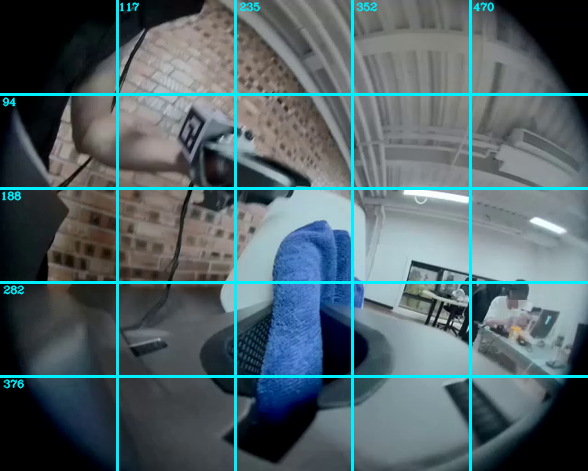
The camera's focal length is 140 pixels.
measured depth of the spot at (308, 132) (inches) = 42
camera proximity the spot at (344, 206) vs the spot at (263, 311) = spot at (263, 311)
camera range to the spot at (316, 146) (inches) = 47
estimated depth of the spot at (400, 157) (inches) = 66
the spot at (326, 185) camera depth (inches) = 58
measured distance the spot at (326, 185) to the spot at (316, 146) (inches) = 17
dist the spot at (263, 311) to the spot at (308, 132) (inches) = 54
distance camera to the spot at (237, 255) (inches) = 30
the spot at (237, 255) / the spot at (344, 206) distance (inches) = 29
